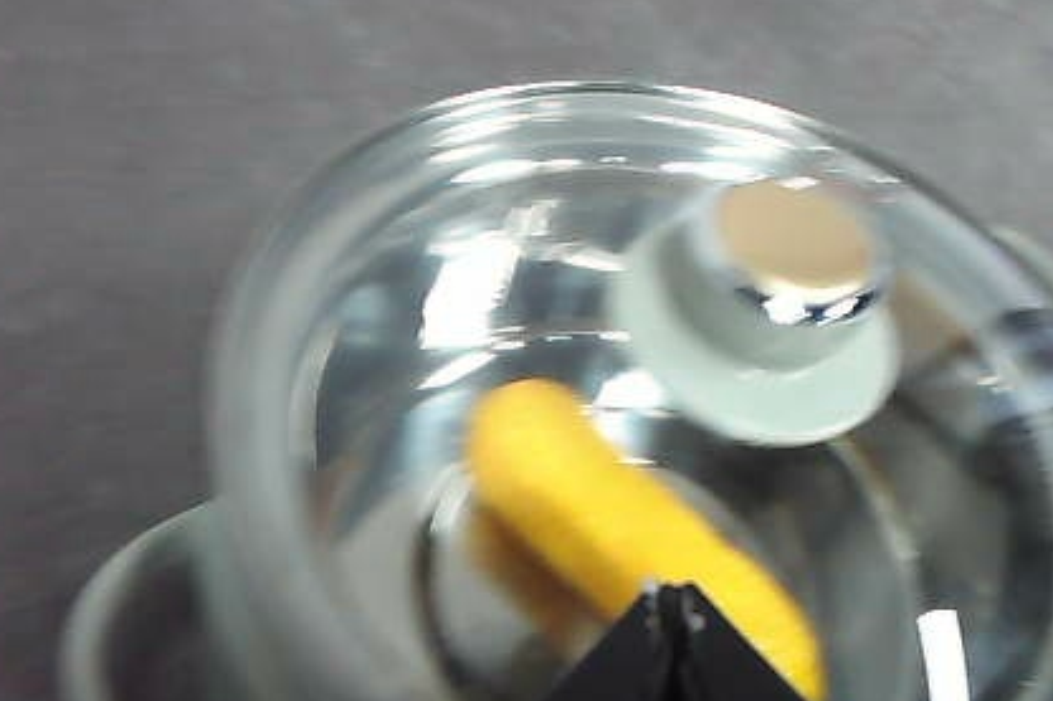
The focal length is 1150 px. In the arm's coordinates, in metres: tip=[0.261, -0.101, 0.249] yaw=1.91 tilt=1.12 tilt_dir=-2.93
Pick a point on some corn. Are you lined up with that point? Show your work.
Corn: at (603, 527)
Where the gripper would land if lowered straight down: below the image
Offset right in the image ≈ 0.015 m
Offset up in the image ≈ 0.114 m
Image right, in the arm's axes = (cos(yaw), sin(yaw)) = (cos(1.91), sin(1.91)) = (-0.333, 0.943)
Image up, in the arm's axes = (-sin(yaw), cos(yaw)) = (-0.943, -0.333)
Move = offset right · image right + offset up · image up = 0.015 · (-0.333, 0.943) + 0.114 · (-0.943, -0.333) = (-0.112, -0.024) m
Target = tip + move = (0.261, -0.101) + (-0.112, -0.024) = (0.149, -0.125) m
Distance to move = √((-0.112)² + (-0.024)²) = 0.115 m
Lined up (within 0.02 m)? 0.115 ≥ 0.02, so no
